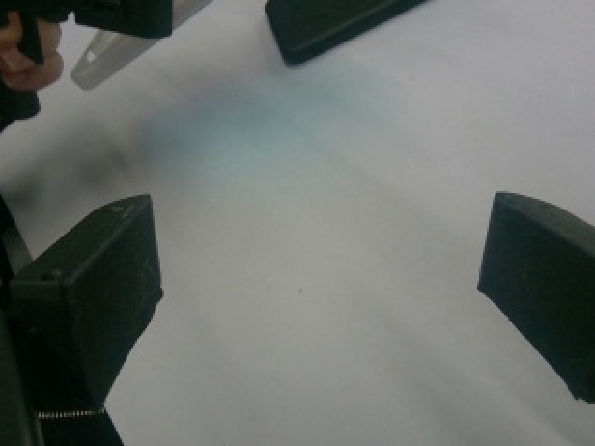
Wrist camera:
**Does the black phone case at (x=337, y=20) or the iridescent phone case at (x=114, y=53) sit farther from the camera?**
The black phone case

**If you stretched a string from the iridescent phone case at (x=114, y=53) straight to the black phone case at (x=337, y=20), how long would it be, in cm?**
14.2 cm

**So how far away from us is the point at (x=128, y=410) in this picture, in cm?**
20.8 cm

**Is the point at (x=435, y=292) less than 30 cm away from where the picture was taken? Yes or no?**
Yes

